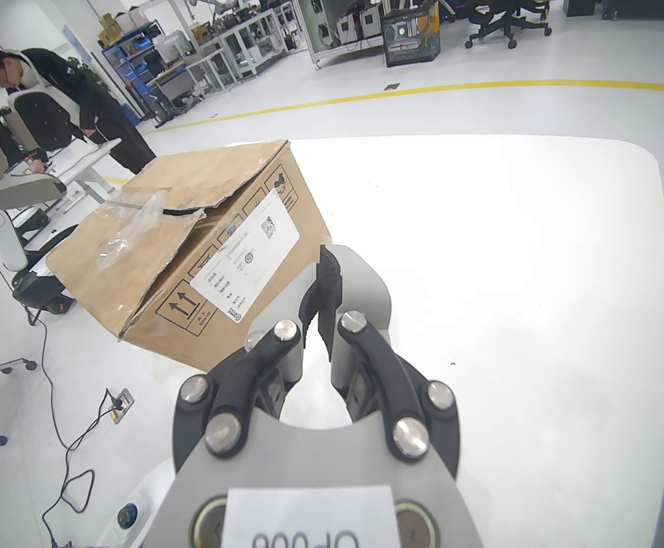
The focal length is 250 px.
Estimate how far the cardboard box at (146, 299) lies from the socket at (125, 396) in the physical scene.
1.325 meters

